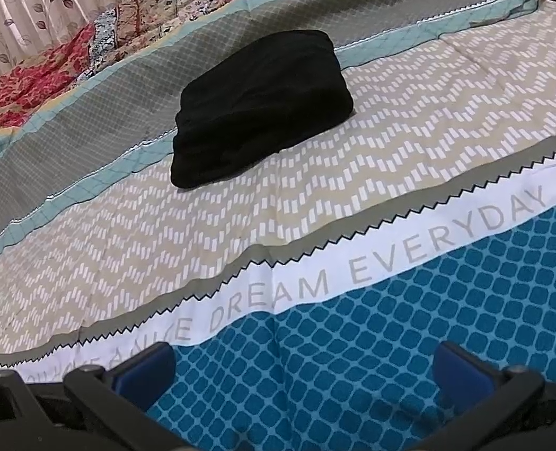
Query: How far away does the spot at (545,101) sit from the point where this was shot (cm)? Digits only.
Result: 26.3
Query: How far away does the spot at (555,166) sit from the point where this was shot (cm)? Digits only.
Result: 21.7
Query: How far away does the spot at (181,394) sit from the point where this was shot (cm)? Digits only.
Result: 22.6
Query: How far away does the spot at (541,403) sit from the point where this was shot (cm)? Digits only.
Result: 6.8
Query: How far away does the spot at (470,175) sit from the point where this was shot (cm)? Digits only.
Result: 24.6
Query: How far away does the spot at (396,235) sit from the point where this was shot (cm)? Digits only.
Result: 24.0
